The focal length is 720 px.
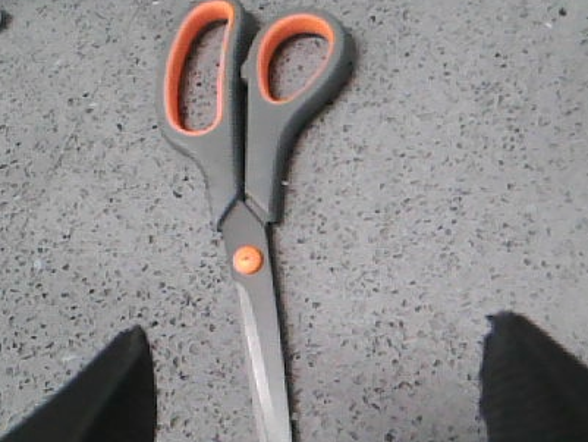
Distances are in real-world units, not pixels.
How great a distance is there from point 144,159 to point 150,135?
11mm

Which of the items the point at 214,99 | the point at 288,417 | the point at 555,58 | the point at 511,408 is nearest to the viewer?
the point at 511,408

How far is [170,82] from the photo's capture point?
0.947 ft

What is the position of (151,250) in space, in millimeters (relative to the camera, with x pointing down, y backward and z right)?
(11, -267, -52)

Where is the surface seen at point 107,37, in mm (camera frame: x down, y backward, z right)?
(-81, -319, -82)

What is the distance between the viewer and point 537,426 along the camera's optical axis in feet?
0.303

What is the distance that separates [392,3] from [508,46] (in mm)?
53

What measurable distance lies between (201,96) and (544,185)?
14.0 centimetres

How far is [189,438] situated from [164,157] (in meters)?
0.107

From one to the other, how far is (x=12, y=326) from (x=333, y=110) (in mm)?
142

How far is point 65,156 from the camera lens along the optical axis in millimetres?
293

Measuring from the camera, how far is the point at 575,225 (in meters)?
0.240

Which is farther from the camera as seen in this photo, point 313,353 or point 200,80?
point 200,80

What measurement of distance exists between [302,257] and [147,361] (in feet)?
0.489

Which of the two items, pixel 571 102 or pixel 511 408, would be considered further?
pixel 571 102

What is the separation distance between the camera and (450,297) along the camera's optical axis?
238 mm

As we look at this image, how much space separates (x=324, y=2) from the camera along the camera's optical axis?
0.306 m

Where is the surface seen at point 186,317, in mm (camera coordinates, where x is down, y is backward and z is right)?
(33, -253, -37)

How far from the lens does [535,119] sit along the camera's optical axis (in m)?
0.261

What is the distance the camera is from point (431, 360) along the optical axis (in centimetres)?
23.0

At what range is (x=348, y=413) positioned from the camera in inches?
8.98

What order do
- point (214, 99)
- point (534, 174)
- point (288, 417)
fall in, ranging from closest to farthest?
point (288, 417) < point (534, 174) < point (214, 99)
